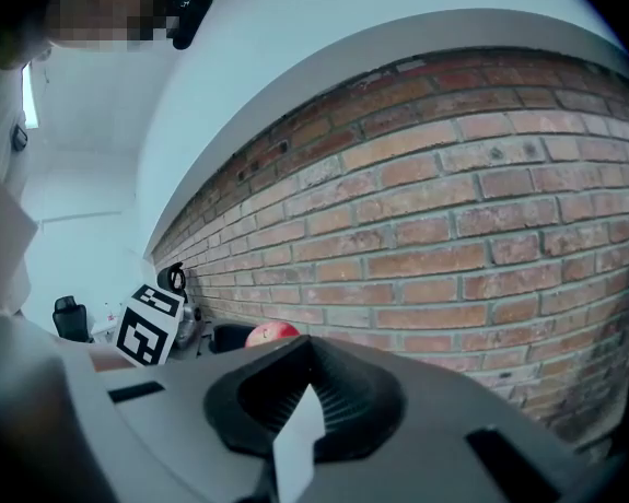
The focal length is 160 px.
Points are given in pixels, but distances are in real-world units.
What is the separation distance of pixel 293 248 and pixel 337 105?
363mm

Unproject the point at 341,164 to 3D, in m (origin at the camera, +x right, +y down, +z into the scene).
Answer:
(0.057, -0.187, 0.330)

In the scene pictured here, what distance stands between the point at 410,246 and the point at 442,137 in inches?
8.50

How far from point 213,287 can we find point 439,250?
0.83 meters

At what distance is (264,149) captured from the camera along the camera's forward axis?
435mm

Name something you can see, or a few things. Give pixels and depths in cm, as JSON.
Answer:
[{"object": "apple", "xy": [272, 331], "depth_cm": 19.0}]

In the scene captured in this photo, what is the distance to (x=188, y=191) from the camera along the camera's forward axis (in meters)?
0.57

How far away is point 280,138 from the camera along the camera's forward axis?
401 millimetres

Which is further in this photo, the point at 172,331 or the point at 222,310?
the point at 222,310

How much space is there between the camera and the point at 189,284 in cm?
88.3

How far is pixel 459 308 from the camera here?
238 mm

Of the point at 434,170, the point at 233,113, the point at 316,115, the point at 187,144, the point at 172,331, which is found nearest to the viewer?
the point at 172,331

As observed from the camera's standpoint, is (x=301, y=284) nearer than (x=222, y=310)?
Yes

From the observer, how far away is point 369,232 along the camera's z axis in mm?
320

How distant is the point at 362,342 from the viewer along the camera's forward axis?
35.1cm

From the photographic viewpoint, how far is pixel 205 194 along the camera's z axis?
2.105 ft

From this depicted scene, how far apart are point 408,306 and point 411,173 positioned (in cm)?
25.7

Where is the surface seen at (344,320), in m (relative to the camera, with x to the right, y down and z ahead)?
(0.070, 0.166, 0.372)
